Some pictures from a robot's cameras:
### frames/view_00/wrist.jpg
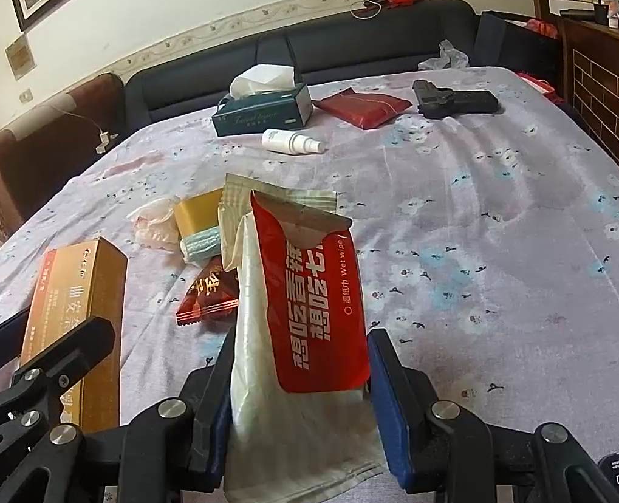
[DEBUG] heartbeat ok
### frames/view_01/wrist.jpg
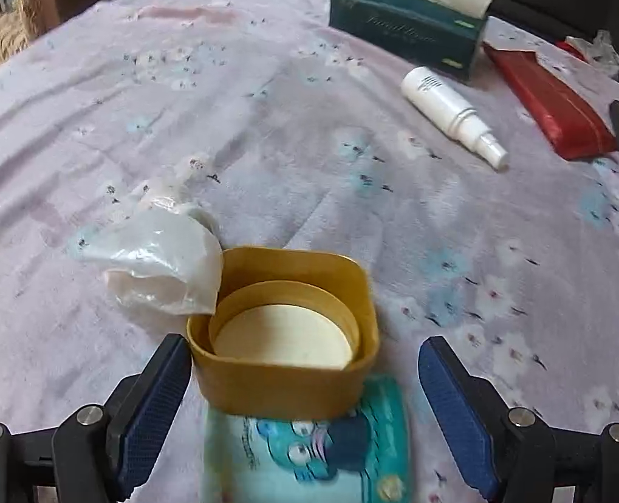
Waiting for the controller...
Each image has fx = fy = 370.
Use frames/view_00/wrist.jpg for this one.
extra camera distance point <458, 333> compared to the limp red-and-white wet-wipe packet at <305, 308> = 9 cm
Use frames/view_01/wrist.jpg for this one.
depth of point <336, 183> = 21 cm
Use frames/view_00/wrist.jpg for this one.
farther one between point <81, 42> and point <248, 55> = point <81, 42>
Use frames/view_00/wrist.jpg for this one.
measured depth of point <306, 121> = 55 cm
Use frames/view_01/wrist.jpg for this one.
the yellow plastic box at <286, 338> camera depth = 13 cm
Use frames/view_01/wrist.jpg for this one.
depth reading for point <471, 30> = 26 cm
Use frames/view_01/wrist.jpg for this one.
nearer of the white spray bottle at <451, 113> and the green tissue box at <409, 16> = the white spray bottle
